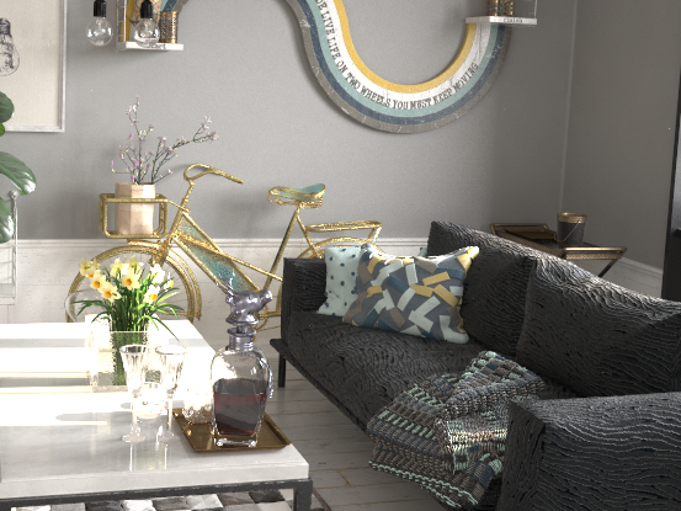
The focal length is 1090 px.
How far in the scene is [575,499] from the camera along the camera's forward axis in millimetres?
2833

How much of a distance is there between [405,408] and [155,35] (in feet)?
4.59

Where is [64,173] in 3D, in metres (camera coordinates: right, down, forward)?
(-1.27, -0.38, 4.94)

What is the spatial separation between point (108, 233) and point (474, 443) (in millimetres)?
2436

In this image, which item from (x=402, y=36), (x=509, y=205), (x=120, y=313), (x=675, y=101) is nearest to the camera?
(x=120, y=313)

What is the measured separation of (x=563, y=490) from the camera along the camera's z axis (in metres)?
2.82

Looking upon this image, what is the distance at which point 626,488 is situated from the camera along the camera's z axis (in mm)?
2867

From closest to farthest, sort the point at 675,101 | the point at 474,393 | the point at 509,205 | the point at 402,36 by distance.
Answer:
the point at 474,393
the point at 675,101
the point at 402,36
the point at 509,205

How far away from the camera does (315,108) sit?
5279 millimetres

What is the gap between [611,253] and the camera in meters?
5.07

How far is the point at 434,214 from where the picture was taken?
5589mm

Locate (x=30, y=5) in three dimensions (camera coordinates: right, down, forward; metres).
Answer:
(-1.38, -1.11, 4.73)

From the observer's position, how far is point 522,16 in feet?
18.2

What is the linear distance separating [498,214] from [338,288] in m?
1.42

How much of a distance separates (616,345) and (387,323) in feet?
3.82

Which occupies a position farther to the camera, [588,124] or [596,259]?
[588,124]

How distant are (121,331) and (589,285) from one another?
1620mm

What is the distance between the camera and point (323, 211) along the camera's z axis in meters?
5.39

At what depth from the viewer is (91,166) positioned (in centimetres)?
497

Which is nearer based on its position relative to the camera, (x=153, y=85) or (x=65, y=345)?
(x=65, y=345)

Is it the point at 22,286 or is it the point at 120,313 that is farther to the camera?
the point at 22,286

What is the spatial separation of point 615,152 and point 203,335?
2.18 metres

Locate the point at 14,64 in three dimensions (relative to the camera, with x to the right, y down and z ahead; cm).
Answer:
(-146, -85, 476)
